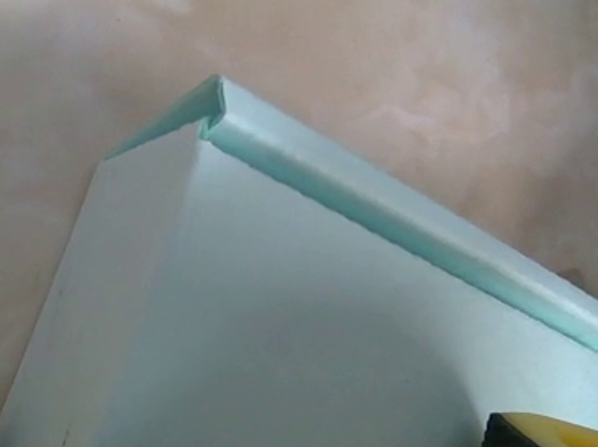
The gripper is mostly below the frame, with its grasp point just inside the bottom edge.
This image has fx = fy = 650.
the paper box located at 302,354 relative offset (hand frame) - Right 0.009 metres, then up 0.021 metres, then back 0.005 metres.
